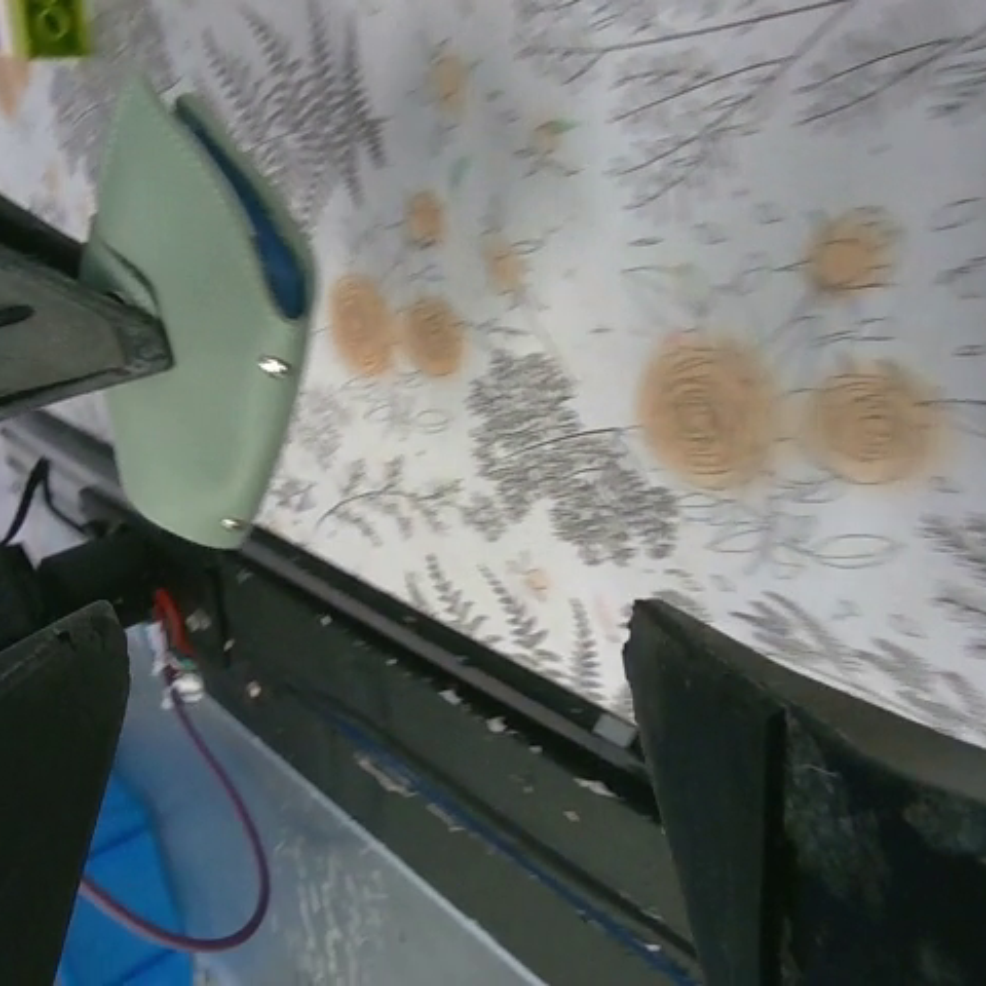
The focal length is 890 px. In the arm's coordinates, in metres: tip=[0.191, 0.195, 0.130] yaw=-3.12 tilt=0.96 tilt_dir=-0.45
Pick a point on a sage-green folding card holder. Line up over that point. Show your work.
Sage-green folding card holder: pixel (171, 255)
Going straight down, the gripper lands at: (782, 424)
Error right in the image: about -0.103 m
Error up in the image: about 0.038 m
Image right, in the arm's axes = (cos(yaw), sin(yaw)) = (cos(-3.12), sin(-3.12)) = (-1.000, -0.022)
Image up, in the arm's axes = (-sin(yaw), cos(yaw)) = (0.022, -1.000)
Move = error right * image right + error up * image up = -0.103 * (-1.000, -0.022) + 0.038 * (0.022, -1.000) = (0.104, -0.036) m
Goal = tip + move = (0.191, 0.195) + (0.104, -0.036) = (0.295, 0.159) m
Distance to move = sqrt(0.104^2 + (-0.036)^2) = 0.110 m
Lined up before moving (within 0.02 m)? 0.110 >= 0.02, so no
